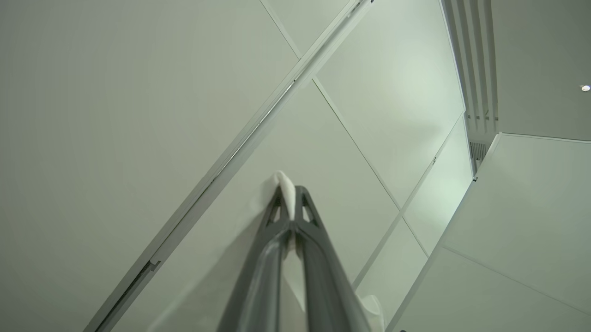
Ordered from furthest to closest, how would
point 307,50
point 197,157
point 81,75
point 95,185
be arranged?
point 307,50, point 197,157, point 95,185, point 81,75

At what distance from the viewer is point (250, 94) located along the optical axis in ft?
2.170

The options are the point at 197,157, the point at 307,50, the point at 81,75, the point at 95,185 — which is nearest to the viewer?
the point at 81,75

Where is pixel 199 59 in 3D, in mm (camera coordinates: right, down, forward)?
(-239, -291, 554)

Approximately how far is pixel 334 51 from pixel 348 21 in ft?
0.426

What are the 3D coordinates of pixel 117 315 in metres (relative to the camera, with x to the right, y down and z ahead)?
(-0.488, 0.379, 0.592)

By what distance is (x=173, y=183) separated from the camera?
23.78 inches

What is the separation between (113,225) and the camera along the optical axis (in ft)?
1.769

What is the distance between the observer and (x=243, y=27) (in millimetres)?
593

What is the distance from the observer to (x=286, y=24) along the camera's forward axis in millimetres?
650

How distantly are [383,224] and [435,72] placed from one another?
74.6 centimetres

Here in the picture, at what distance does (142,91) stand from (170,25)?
16.2 centimetres

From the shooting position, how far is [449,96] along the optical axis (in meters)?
1.132

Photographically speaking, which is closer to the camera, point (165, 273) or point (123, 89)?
point (123, 89)

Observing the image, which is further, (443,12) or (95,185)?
(443,12)

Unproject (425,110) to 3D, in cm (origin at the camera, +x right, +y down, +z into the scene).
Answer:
(60.2, -31.0, 104.4)

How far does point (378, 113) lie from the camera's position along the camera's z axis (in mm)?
910

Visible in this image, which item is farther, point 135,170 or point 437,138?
point 437,138

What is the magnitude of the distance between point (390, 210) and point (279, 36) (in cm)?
85.5

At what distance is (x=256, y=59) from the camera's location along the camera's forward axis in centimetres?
64.1

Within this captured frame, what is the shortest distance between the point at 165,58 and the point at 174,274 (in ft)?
1.939

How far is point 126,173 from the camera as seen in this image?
52.9 centimetres

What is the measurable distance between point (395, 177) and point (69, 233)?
1.112 metres
